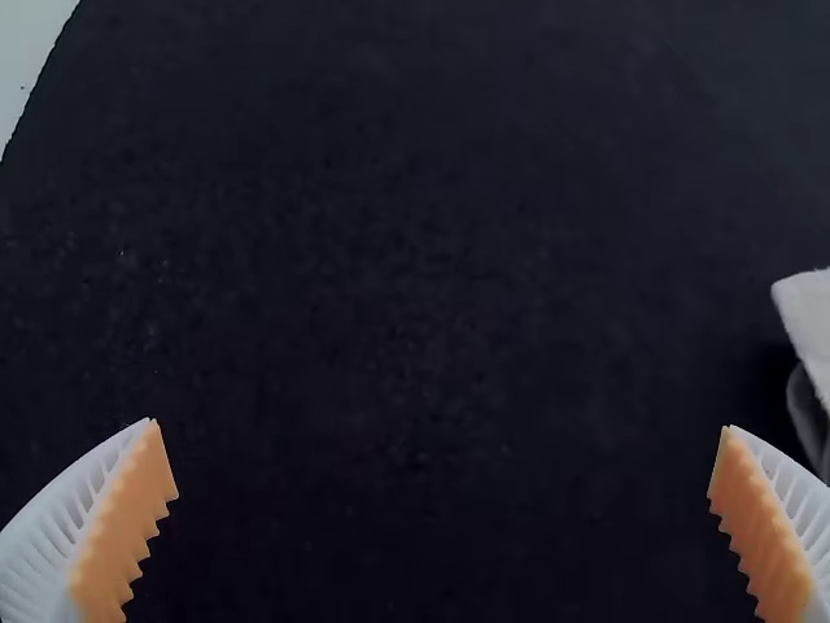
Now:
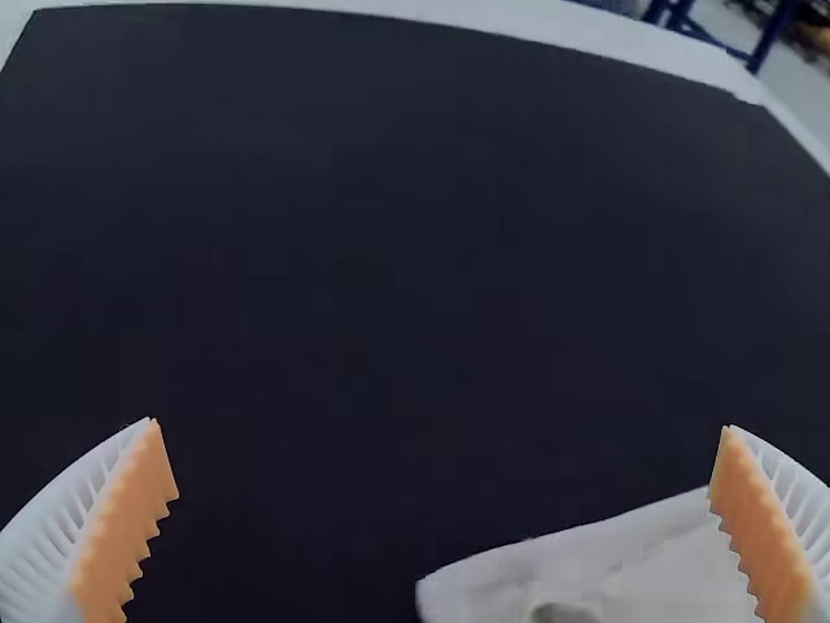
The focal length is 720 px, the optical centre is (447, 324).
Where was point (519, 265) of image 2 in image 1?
[799, 61]
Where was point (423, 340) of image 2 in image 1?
[733, 85]
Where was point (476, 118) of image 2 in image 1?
out of view
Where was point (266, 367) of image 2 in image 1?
[588, 57]
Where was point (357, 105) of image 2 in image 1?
out of view
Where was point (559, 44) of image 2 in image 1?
out of view
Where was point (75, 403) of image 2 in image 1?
[364, 36]
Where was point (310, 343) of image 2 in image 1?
[630, 50]
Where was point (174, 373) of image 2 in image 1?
[487, 35]
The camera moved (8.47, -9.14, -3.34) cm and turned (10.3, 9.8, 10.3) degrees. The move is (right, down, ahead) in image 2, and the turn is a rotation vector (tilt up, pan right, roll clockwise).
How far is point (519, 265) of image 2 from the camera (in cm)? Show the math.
Same point in image 1: (799, 61)
Lens distortion: too large to triangulate
Depth ≈ 48.0 cm
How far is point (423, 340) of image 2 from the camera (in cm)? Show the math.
Same point in image 1: (733, 85)
Lens distortion: too large to triangulate
Depth ≈ 40.1 cm
